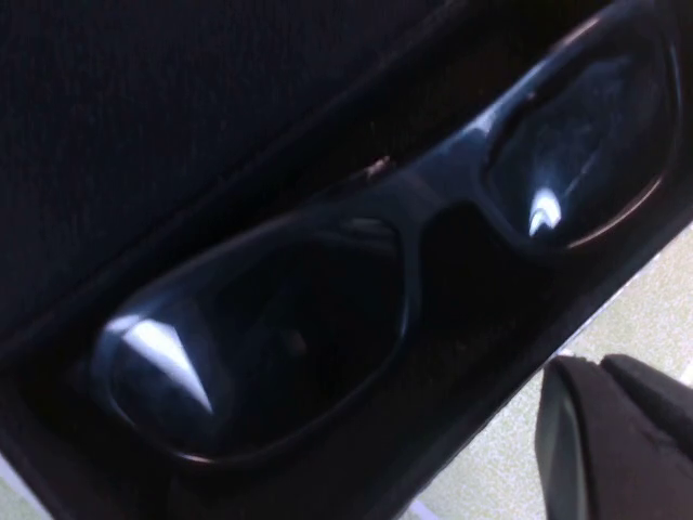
<question>From this vantage point, how far off is the point at (402, 486)? No need to be exact. Spell it out.</question>
<answer>ten centimetres</answer>
<question>From this vantage point, how far off is the point at (527, 400)? No need to be exact. Spell it out.</question>
<answer>fourteen centimetres</answer>
<question>From this vantage point, how far off is the point at (635, 308)? No need to be exact. Spell it out.</question>
<answer>fifteen centimetres</answer>
<question>From this vantage point, how far off is the point at (30, 462)? No need to be exact. Spell it out.</question>
<answer>ten centimetres</answer>
<question>From this vantage point, how far off is the point at (521, 496)? No need to be exact. Spell it out.</question>
<answer>fourteen centimetres</answer>
<question>From this vantage point, how far off is the point at (440, 457)? No need to be exact. Spell it out.</question>
<answer>ten centimetres</answer>
<question>Find the depth of the point at (663, 349). No need to be exact. Spell it out.</question>
<answer>fifteen centimetres</answer>
